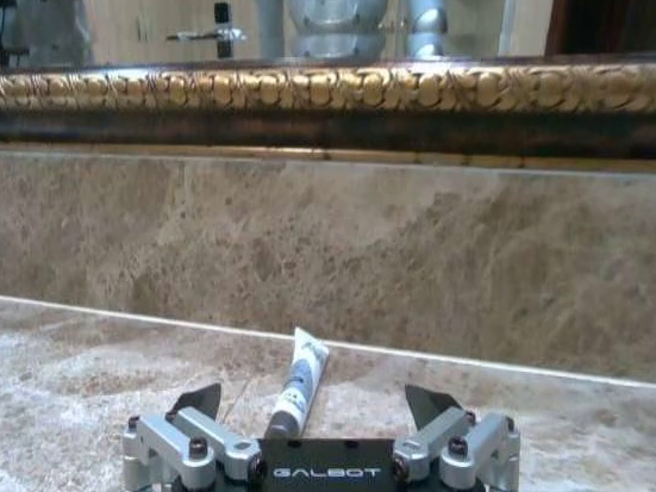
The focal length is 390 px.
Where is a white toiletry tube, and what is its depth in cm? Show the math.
Position in the image: (310, 352)
Opposite edges: (284, 383), (315, 392)
Apparent size = sqrt((315 - 284)^2 + (392 - 383)^2) = 32 px
True size ≈ 2.4 cm
Depth = focal length * true size / apparent size = 390 * 2.4 / 32 = 29.2 cm
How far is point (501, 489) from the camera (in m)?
0.151
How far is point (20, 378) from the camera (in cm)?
32.1
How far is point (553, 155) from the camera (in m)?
0.278
